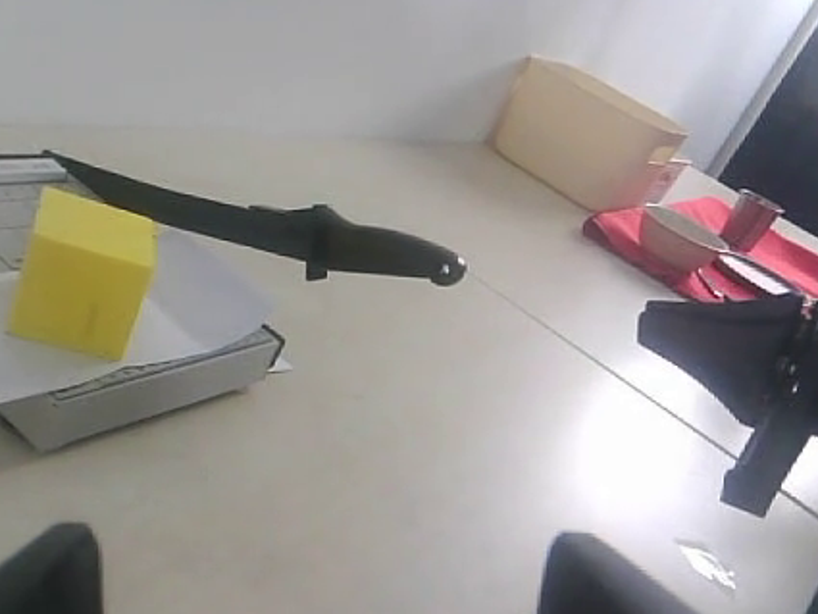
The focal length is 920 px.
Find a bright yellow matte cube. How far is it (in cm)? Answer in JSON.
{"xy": [89, 266], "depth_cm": 46.6}
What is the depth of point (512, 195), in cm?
124.6
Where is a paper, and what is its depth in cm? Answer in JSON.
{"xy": [199, 307], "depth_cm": 57.6}
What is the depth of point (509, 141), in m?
1.407
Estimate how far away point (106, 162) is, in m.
0.804
